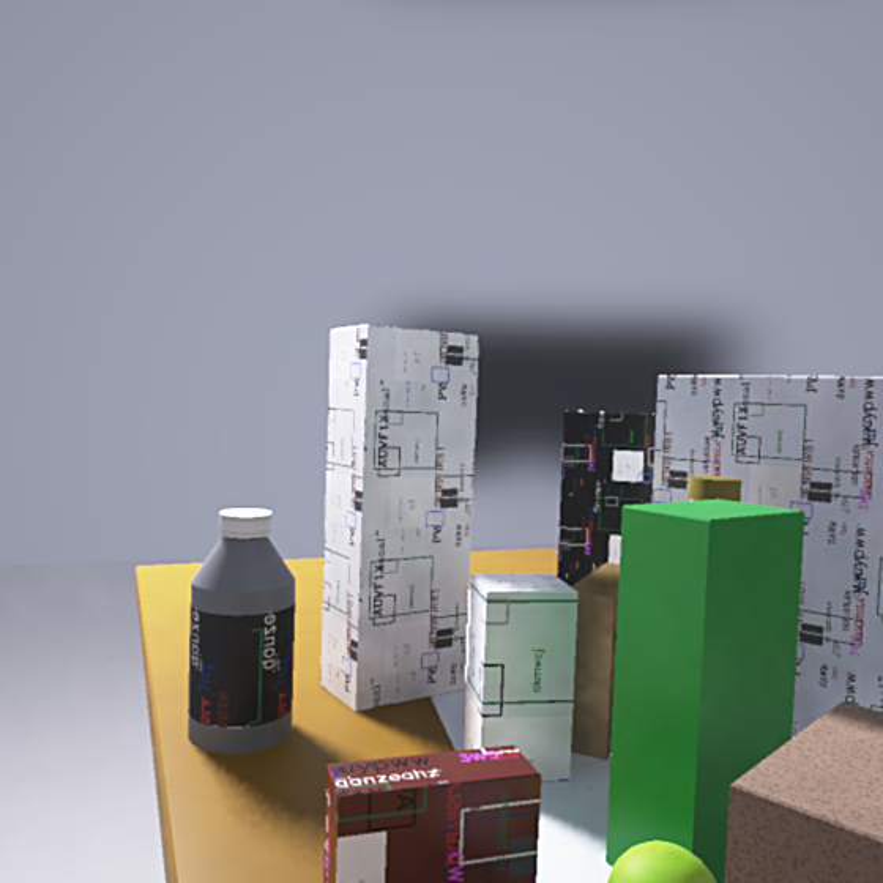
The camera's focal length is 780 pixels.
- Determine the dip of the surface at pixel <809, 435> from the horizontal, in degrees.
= 90
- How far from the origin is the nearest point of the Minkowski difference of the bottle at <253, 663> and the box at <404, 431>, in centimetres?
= 4.3
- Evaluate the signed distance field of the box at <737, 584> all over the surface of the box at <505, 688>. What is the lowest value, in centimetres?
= 6.5
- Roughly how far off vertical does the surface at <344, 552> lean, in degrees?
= 0
